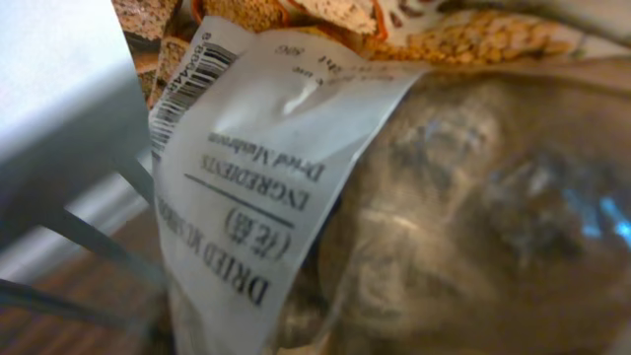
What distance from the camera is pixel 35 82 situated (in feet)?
0.779

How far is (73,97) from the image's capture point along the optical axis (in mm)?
264

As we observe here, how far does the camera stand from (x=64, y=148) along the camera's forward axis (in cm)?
28.9

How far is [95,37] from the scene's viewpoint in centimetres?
24.8

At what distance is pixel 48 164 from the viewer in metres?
0.288

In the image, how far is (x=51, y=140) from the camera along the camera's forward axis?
0.903ft

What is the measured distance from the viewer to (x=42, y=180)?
0.294m

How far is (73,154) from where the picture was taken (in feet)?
0.978

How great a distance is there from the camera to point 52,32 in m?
0.226
